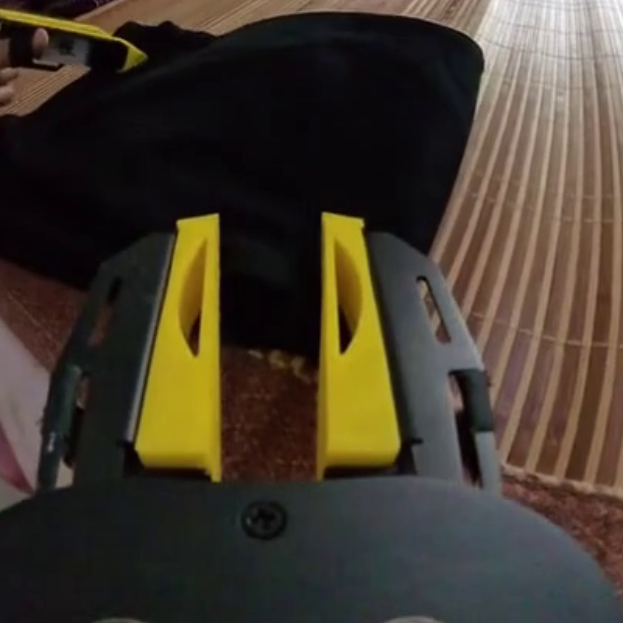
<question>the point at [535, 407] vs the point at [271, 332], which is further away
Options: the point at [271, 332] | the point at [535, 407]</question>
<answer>the point at [271, 332]</answer>
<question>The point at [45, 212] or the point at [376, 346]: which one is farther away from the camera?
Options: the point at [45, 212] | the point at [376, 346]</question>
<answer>the point at [45, 212]</answer>
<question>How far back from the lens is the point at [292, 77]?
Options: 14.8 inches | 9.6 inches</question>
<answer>9.6 inches</answer>
